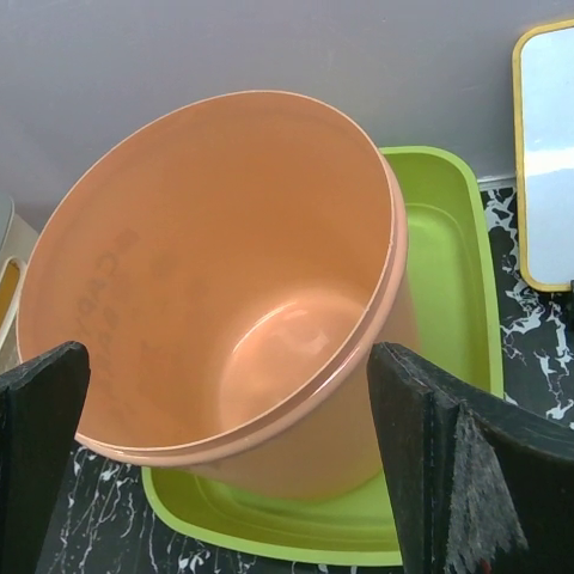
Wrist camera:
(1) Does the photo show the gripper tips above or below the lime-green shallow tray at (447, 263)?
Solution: below
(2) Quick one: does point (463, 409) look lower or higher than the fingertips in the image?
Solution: lower
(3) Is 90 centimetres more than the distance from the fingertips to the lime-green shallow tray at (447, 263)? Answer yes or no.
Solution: yes
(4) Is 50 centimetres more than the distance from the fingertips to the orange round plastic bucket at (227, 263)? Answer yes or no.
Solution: yes
